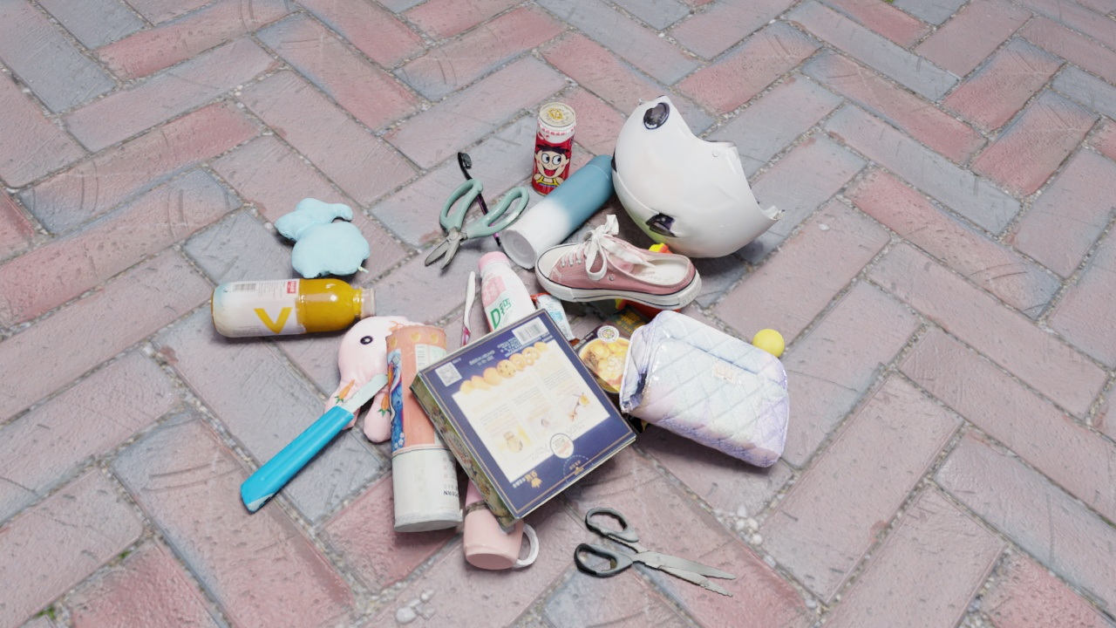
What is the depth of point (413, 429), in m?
0.832
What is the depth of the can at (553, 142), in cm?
113.7
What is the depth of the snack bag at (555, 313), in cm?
102.7
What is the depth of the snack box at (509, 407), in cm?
85.4
